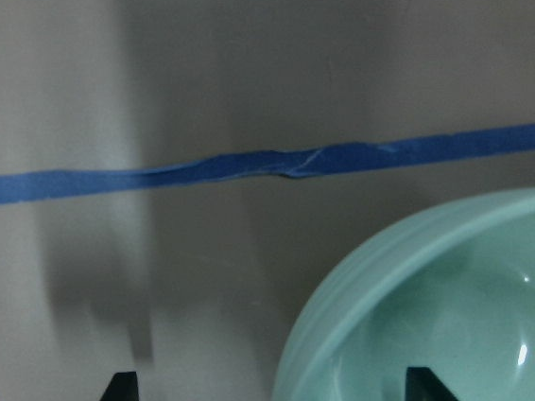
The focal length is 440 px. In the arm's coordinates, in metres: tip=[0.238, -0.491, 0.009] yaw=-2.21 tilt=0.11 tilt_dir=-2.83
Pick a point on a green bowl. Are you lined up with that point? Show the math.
Green bowl: at (435, 293)
Going straight down, the gripper lands at: (264, 363)
Error right in the picture ≈ 0.062 m
Error up in the picture ≈ 0.029 m
Picture right, in the arm's axes = (cos(yaw), sin(yaw)) = (cos(-2.21), sin(-2.21)) = (-0.597, -0.803)
Picture up, in the arm's axes = (-sin(yaw), cos(yaw)) = (0.803, -0.597)
Move = error right · picture right + error up · picture up = 0.062 · (-0.597, -0.803) + 0.029 · (0.803, -0.597) = (-0.014, -0.067) m
Goal = tip + move = (0.238, -0.491) + (-0.014, -0.067) = (0.224, -0.558) m
Length of the move = √((-0.014)² + (-0.067)²) = 0.068 m
Lined up (within 0.02 m)? 0.068 ≥ 0.02, so no
